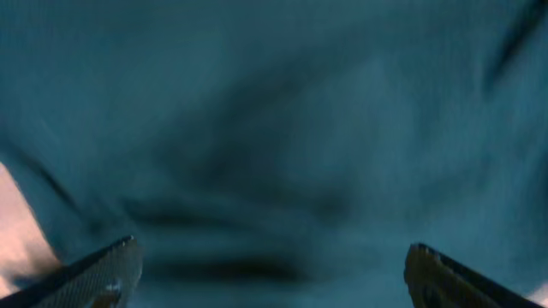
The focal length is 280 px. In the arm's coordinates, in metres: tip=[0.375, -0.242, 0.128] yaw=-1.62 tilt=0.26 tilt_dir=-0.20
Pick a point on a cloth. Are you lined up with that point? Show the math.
Cloth: at (286, 136)
Where the gripper would land: (267, 163)
Offset right in the image: about 0.015 m
Offset up in the image: about 0.023 m
Image right, in the arm's axes = (cos(yaw), sin(yaw)) = (cos(-1.62), sin(-1.62)) = (-0.049, -0.999)
Image up, in the arm's axes = (-sin(yaw), cos(yaw)) = (0.999, -0.049)
Move = offset right * image right + offset up * image up = 0.015 * (-0.049, -0.999) + 0.023 * (0.999, -0.049) = (0.022, -0.016) m
Goal = tip + move = (0.375, -0.242) + (0.022, -0.016) = (0.397, -0.258) m
Distance to move = sqrt(0.022^2 + (-0.016)^2) = 0.027 m
Lined up (within 0.02 m)? 0.027 >= 0.02, so no
